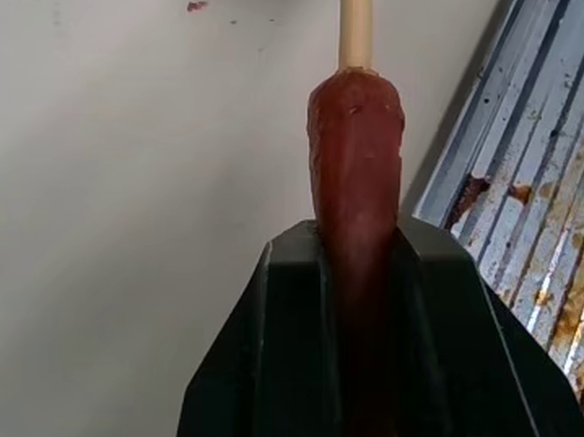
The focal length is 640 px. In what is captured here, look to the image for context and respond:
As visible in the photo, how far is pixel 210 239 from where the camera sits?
171 mm

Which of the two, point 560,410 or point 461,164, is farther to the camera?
point 461,164

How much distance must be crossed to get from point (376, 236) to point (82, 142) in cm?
11.4

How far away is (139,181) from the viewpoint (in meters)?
0.173

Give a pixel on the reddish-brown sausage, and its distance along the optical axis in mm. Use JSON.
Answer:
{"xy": [357, 166], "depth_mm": 85}

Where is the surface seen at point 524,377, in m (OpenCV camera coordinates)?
(0.024, 0.016, 0.065)

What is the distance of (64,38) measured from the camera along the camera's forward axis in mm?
181

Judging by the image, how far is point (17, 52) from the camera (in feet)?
0.586

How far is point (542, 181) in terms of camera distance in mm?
181

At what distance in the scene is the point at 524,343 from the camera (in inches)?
2.73

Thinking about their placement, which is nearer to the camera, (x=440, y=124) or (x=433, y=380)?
(x=433, y=380)

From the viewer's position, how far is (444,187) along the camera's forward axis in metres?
0.172

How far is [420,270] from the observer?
0.074 meters

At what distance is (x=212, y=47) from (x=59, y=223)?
6.4 centimetres

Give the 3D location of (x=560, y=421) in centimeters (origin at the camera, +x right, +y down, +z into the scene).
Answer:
(2.6, 2.0, 6.2)

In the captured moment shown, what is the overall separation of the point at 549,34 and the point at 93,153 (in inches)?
5.45

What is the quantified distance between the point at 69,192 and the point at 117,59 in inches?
1.59
